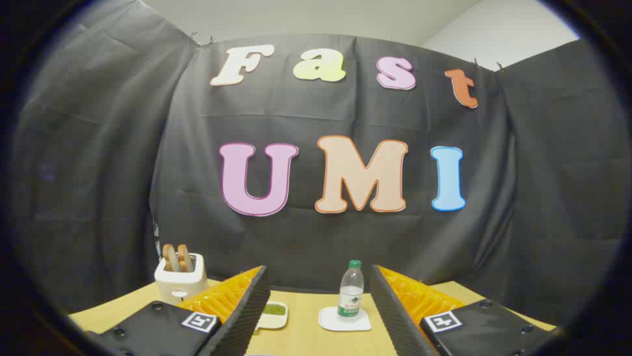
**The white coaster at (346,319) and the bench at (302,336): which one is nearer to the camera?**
The bench, by the look of it.

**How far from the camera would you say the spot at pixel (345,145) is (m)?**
Estimated at 0.755m.

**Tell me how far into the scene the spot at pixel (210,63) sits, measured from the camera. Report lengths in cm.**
I'd say 83.9cm.

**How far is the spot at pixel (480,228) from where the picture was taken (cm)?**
About 68.2cm from the camera.

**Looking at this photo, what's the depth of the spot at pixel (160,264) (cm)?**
Roughly 41.0cm from the viewpoint.

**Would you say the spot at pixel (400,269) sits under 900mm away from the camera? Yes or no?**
Yes.

